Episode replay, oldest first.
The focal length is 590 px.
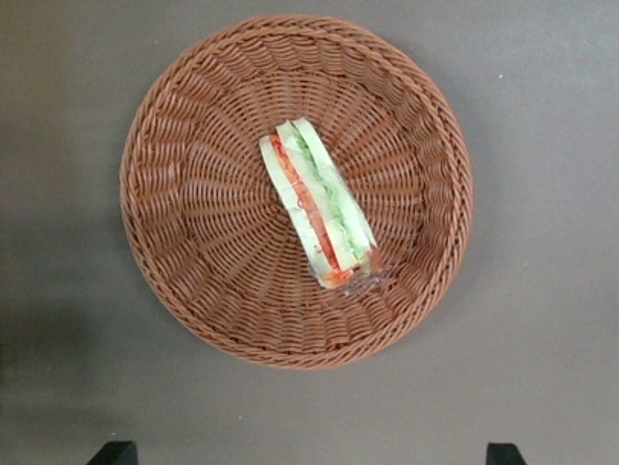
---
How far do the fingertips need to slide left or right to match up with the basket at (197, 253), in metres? left 0.137
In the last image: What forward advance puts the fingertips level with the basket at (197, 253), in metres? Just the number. 0.390
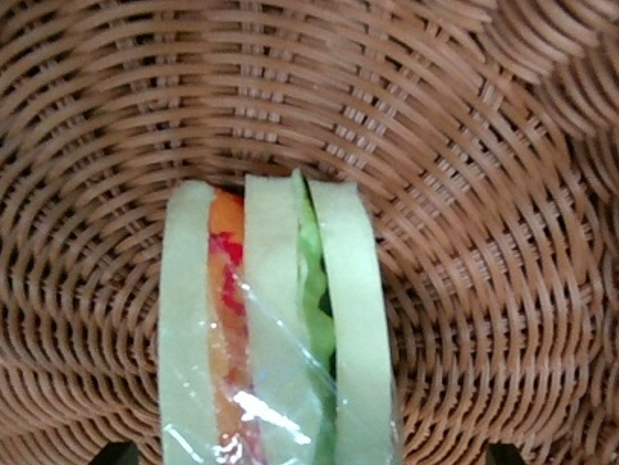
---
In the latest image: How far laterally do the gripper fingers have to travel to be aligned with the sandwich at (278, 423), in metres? left 0.005
